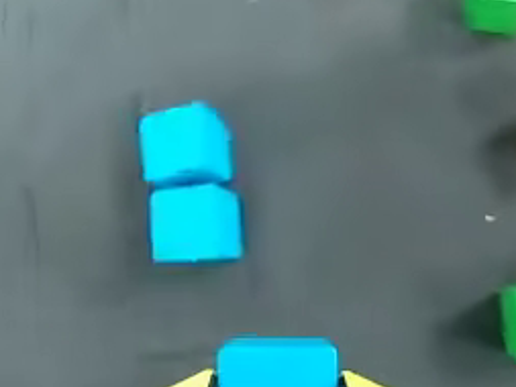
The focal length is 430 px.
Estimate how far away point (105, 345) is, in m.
0.205
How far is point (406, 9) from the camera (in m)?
0.192
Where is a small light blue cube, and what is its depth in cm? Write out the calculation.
Location: (196, 227)
Opposite edges: (149, 227), (239, 220)
Size in the image = sqrt((239 - 149)^2 + (227 - 220)^2) = 90 px
Physical size: about 3.8 cm
Distance = focal length * physical size / size in the image = 430 * 3.8 / 90 = 18.2 cm
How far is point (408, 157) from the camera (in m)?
0.183
